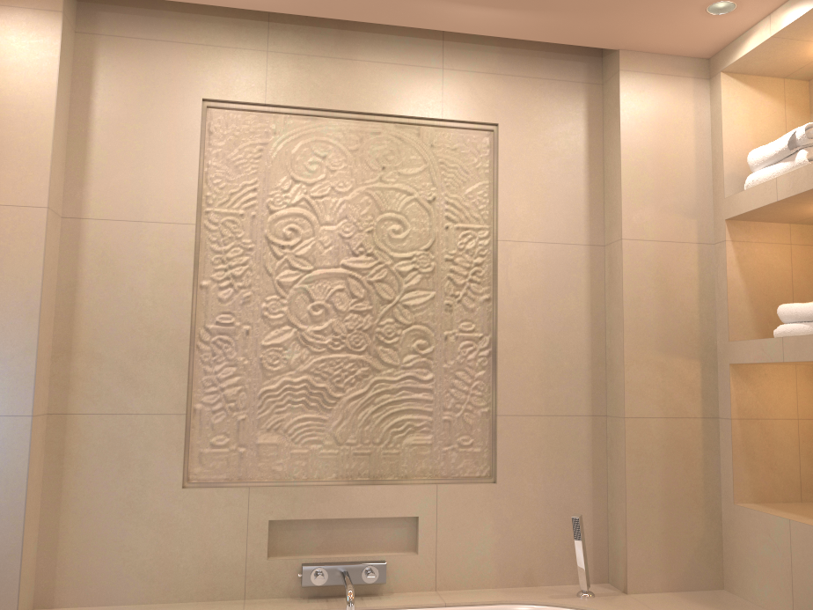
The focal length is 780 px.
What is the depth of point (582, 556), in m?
2.62
